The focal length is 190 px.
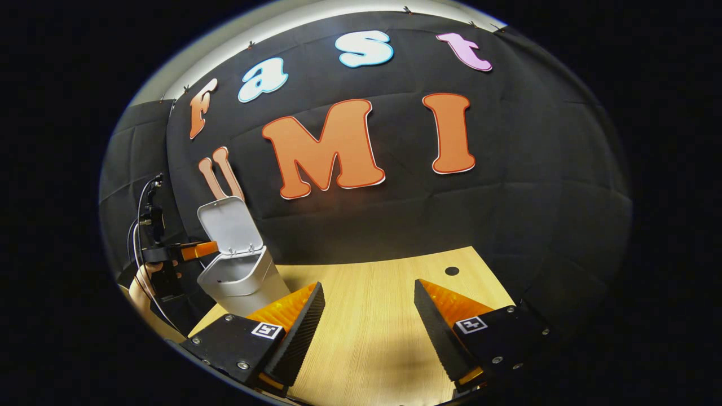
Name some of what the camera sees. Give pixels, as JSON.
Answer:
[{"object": "bin", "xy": [242, 279]}, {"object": "table", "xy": [372, 338]}]

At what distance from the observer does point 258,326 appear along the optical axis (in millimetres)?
62

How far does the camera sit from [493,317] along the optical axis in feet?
0.190

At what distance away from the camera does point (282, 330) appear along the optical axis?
65mm

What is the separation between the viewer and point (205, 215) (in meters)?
0.440

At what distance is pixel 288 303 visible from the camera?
0.332ft

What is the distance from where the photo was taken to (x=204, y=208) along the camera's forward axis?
1.413 ft

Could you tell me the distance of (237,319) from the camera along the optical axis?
0.062m

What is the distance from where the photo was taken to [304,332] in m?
0.080
